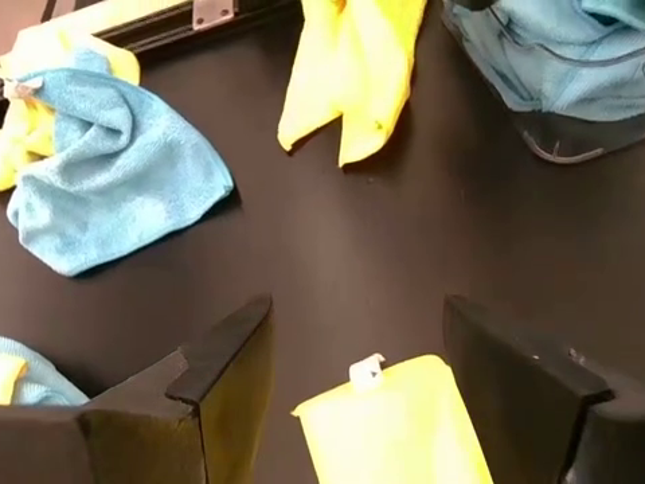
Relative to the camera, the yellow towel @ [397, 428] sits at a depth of 26.1 centimetres.
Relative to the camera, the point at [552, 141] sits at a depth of 33.7 centimetres.
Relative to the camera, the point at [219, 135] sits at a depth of 43.5 centimetres.
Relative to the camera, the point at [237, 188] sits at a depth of 39.5 centimetres.
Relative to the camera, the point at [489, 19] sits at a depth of 30.0 centimetres.
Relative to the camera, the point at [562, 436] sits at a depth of 6.2 centimetres.
